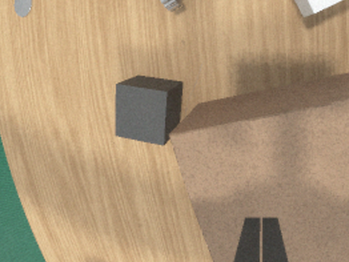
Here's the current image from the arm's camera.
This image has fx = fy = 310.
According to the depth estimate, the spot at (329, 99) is 0.140 meters from the camera.
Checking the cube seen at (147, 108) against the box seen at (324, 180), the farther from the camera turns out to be the cube.
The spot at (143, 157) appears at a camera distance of 0.255 meters.
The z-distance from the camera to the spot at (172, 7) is 0.192 meters.
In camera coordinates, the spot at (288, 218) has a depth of 0.159 meters.
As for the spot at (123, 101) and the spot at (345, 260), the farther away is the spot at (123, 101).
